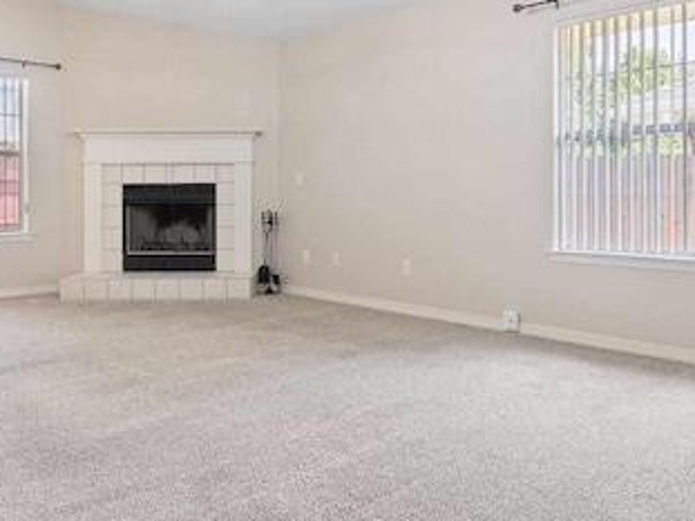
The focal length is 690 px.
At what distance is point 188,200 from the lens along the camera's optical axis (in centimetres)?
672

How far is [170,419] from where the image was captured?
308 centimetres

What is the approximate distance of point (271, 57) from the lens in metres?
6.77

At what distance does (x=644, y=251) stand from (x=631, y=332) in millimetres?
504

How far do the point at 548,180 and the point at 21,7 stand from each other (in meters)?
4.97

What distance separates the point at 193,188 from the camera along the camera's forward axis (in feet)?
22.0

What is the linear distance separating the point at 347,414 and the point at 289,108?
421cm

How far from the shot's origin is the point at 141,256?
676 cm

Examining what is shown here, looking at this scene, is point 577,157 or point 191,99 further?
point 191,99

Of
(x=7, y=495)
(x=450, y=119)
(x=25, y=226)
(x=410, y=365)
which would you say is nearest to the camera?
(x=7, y=495)

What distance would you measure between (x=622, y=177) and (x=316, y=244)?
300 centimetres

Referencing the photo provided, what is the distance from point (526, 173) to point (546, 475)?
270 cm

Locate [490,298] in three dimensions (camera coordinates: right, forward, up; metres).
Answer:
(1.04, 5.09, -0.26)

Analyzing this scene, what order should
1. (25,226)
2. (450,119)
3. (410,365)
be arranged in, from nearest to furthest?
(410,365), (450,119), (25,226)

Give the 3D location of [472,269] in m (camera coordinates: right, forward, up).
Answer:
(0.93, 5.18, -0.05)

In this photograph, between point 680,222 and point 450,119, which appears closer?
point 680,222

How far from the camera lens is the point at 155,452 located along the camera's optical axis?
270 cm

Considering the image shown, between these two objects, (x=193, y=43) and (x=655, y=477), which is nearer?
(x=655, y=477)

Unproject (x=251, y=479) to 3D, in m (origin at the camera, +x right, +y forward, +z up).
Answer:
(-0.33, 2.46, -0.74)

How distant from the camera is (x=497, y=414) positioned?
10.4 feet

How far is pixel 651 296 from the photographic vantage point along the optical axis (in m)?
4.22

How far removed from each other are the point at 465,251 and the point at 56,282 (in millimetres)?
3976

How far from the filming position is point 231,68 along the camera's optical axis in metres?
6.72
